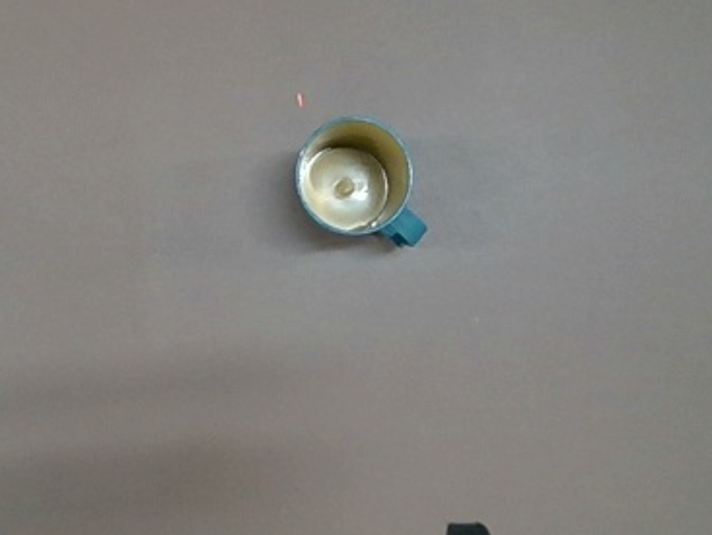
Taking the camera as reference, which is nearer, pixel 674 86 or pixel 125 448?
pixel 125 448

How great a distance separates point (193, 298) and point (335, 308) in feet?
0.381

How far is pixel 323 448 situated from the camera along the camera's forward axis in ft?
2.011

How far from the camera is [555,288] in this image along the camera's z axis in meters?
0.629

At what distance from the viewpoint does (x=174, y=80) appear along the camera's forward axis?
1.992 ft

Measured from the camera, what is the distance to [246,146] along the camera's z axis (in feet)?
2.006

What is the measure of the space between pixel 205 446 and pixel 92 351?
121 mm

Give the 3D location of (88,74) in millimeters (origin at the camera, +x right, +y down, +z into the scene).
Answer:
(-221, -159, 601)

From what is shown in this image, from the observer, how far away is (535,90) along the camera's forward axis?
24.82 inches

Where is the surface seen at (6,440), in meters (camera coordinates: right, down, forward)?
(-0.287, 0.143, 0.592)

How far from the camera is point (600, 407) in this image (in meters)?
0.631

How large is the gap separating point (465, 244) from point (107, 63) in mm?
329

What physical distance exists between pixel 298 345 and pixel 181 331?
0.315 feet

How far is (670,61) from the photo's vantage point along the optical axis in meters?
0.639

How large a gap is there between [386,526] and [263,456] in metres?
0.114

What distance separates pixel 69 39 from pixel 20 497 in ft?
1.247

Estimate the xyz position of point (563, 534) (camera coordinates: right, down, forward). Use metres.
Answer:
(0.165, 0.215, 0.627)

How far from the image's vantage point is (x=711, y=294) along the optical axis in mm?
639

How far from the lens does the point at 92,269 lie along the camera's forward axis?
60.0cm
